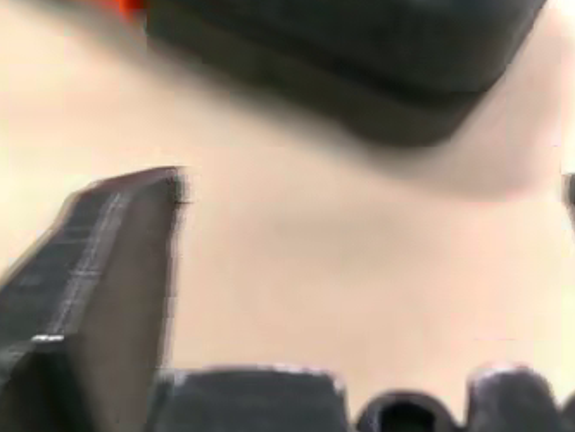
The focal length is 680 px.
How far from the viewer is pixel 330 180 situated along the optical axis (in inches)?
7.27

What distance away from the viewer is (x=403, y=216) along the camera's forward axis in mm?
182

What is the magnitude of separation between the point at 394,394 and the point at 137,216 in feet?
0.12

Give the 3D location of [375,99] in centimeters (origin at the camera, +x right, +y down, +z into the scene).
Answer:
(2.4, -3.2, 18.3)

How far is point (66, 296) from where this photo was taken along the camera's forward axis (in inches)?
2.61

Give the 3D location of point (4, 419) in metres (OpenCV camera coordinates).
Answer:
(-0.024, 0.017, 0.061)

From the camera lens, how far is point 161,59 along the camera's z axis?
200 millimetres

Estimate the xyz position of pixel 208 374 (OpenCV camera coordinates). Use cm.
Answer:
(-0.6, 1.2, 5.5)

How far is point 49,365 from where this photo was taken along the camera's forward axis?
2.50 inches

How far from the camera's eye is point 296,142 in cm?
19.1

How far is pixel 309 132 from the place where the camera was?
0.19 m

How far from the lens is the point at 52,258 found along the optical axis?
0.07 meters

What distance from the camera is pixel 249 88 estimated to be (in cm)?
20.0
